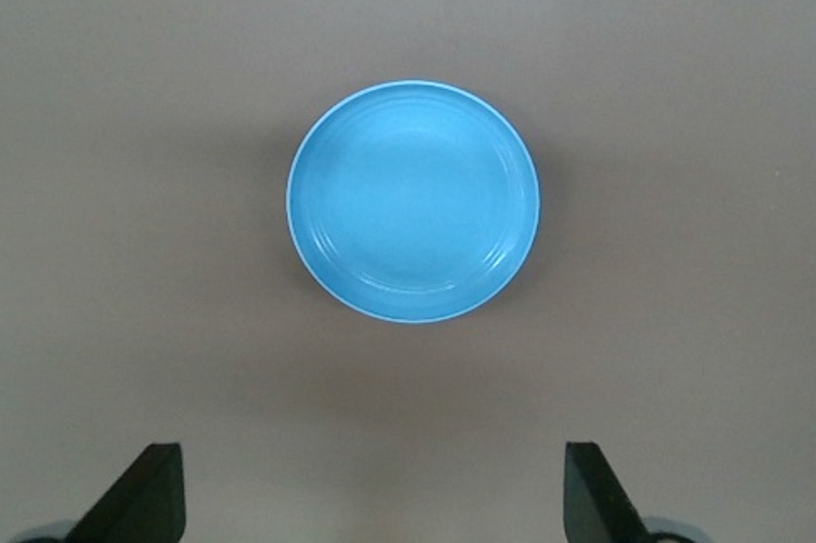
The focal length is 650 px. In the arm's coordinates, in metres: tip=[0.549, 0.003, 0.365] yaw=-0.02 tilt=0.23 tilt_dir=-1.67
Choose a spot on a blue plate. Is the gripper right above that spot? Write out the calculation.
Blue plate: at (413, 179)
Going straight down, the gripper lands at: (411, 145)
Error right in the image ≈ 0.002 m
Error up in the image ≈ -0.027 m
Image right, in the arm's axes = (cos(yaw), sin(yaw)) = (cos(-0.02), sin(-0.02)) = (1.000, -0.020)
Image up, in the arm's axes = (-sin(yaw), cos(yaw)) = (0.020, 1.000)
Move = error right × image right + error up × image up = 0.002 × (1.000, -0.020) + (-0.027) × (0.020, 1.000) = (0.001, -0.027) m
Target = tip + move = (0.549, 0.003) + (0.001, -0.027) = (0.550, -0.024) m
Length of the move = √(0.001² + (-0.027)²) = 0.027 m
Lined up (within 0.02 m)? 0.027 ≥ 0.02, so no
